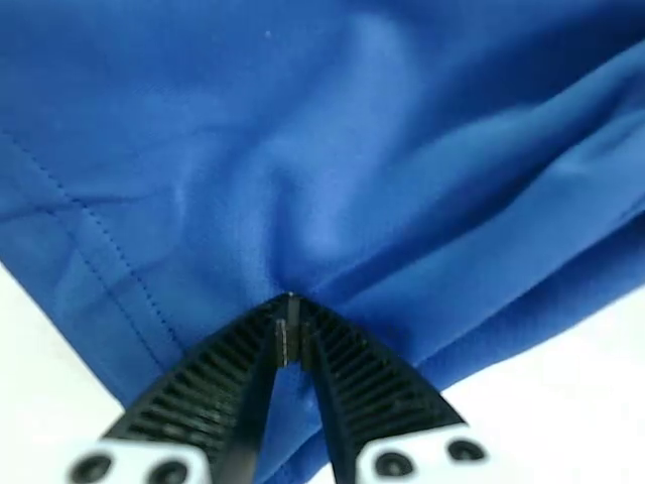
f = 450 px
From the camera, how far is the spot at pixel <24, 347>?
approx. 5 inches
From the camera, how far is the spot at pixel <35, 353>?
approx. 5 inches
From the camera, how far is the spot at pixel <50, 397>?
approx. 5 inches
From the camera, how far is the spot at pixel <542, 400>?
approx. 5 inches
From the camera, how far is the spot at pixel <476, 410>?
approx. 5 inches
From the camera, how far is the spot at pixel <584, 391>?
approx. 5 inches
